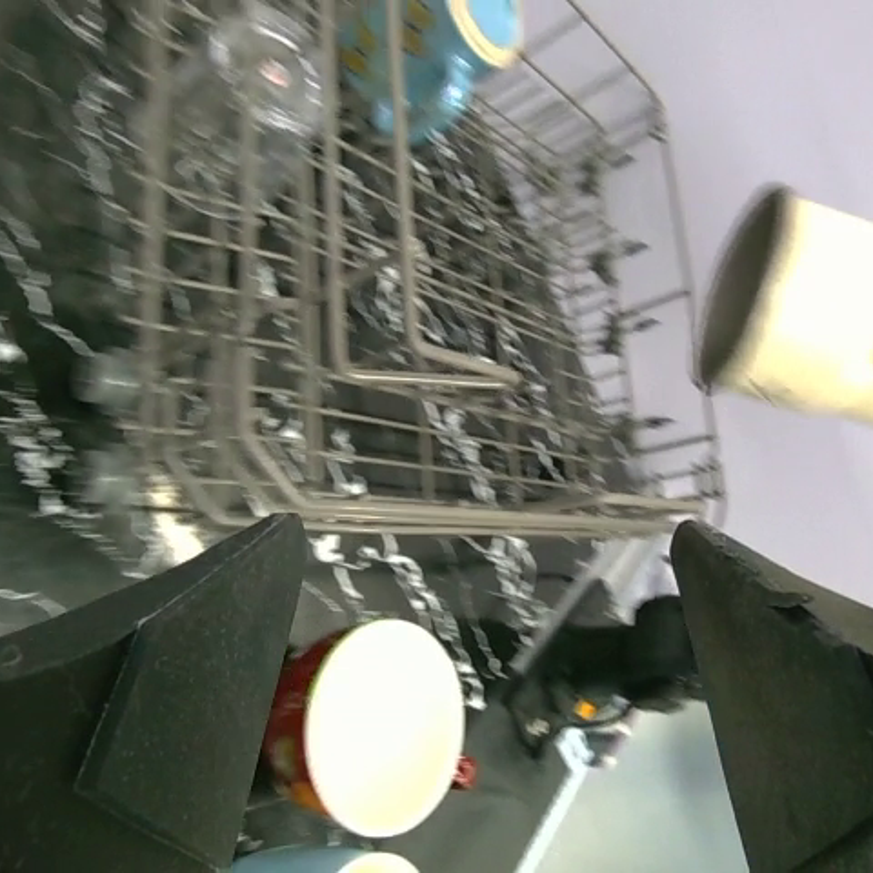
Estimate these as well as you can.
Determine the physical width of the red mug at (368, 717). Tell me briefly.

Close to 11.4 centimetres.

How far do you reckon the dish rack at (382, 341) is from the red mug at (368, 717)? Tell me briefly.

They're about 29.8 centimetres apart.

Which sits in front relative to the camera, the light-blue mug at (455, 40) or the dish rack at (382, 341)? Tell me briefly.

The light-blue mug is the nearer one.

